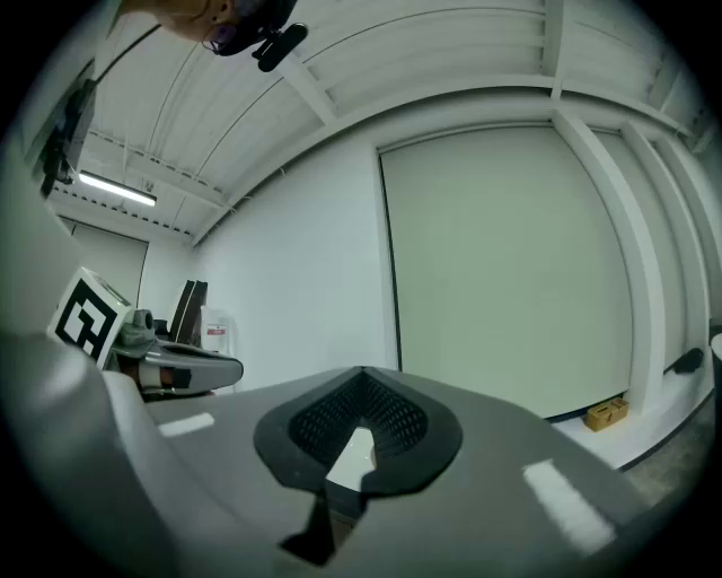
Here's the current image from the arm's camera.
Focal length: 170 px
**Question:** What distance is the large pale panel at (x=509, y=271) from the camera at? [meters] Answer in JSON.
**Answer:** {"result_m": 0.75}

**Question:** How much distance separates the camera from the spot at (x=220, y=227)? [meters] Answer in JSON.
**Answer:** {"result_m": 2.25}

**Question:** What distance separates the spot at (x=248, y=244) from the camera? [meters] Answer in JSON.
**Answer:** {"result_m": 1.60}

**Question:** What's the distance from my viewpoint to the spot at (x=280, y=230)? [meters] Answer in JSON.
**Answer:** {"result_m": 1.35}

